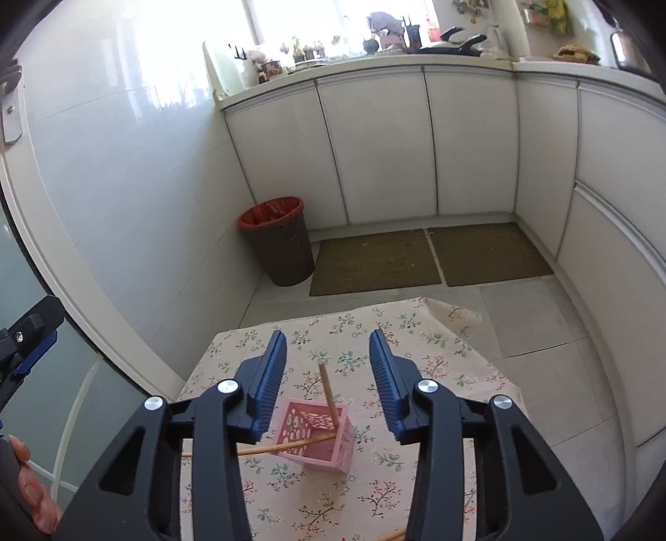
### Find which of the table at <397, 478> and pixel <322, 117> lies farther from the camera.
Pixel <322, 117>.

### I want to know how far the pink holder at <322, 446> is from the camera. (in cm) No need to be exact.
30 cm.

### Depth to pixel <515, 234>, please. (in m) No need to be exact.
0.95 m.

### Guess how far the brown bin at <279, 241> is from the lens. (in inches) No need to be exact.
36 in.

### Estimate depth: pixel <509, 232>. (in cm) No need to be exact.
97 cm.

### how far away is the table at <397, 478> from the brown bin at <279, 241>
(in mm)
805 mm.

